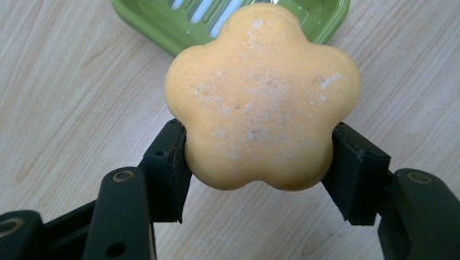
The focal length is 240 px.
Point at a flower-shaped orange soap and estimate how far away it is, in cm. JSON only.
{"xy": [263, 90], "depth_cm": 6.0}
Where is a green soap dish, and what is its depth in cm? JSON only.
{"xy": [179, 24], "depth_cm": 16.0}
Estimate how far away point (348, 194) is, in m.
0.068
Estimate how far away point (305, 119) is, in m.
0.062
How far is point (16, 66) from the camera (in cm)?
19.2
